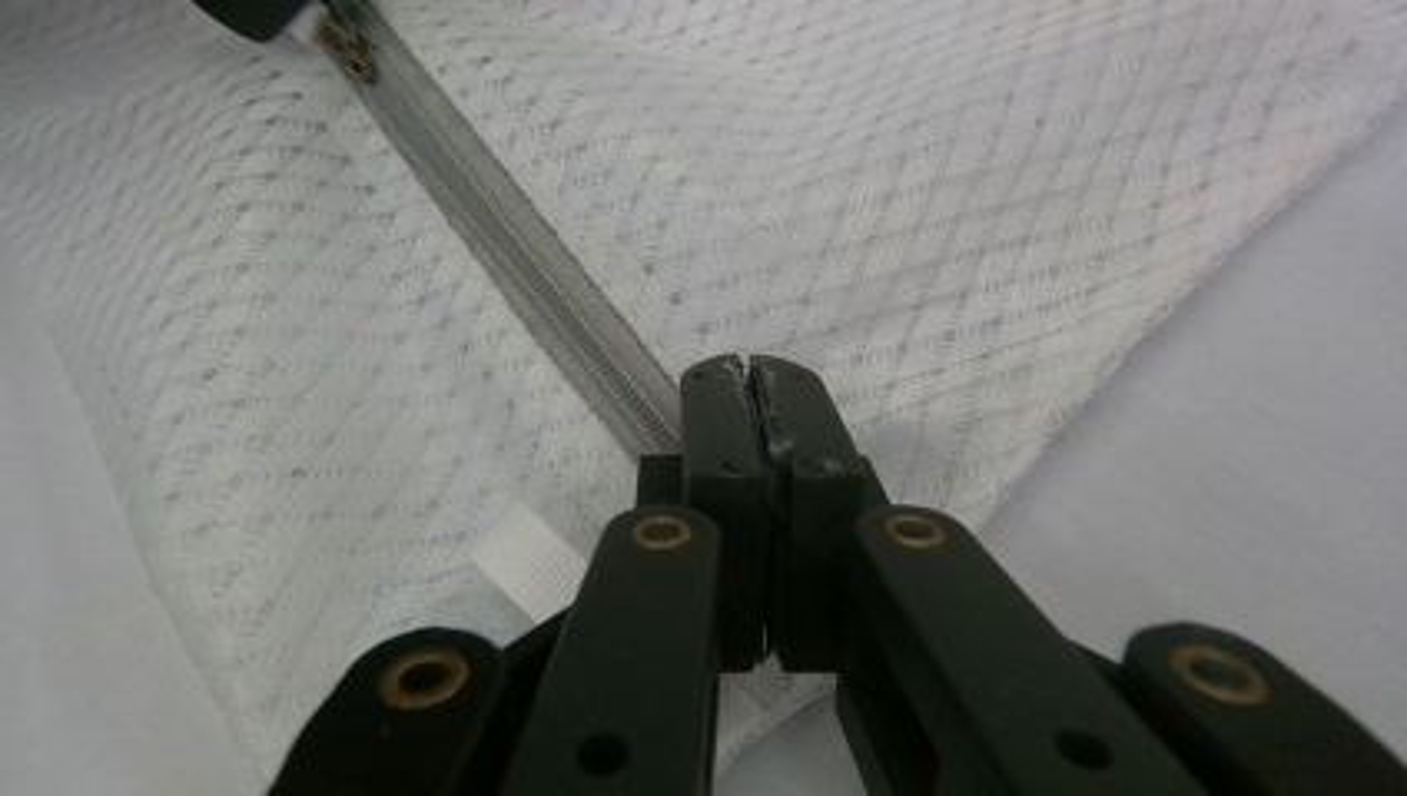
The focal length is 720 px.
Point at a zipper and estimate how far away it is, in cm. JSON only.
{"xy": [499, 227], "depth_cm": 12.7}
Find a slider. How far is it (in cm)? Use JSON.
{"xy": [353, 48], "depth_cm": 15.4}
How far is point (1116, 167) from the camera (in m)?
0.125
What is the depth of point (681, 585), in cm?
6.2
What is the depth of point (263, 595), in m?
0.106
